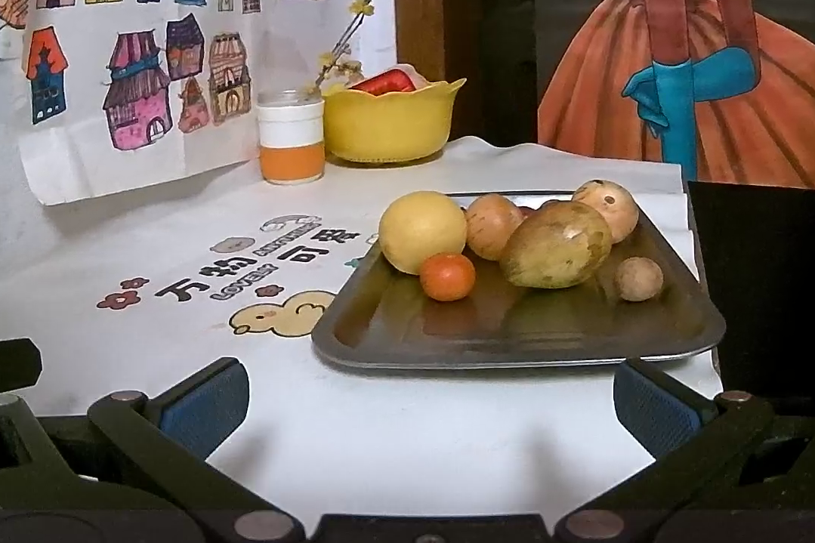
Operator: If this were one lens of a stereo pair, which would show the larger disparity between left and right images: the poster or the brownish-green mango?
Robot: the brownish-green mango
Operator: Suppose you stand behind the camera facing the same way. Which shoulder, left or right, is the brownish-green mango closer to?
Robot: right
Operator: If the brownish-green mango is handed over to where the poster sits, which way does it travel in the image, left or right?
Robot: right
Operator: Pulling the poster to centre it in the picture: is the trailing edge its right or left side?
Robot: right
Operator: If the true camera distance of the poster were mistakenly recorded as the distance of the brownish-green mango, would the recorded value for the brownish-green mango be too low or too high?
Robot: too high
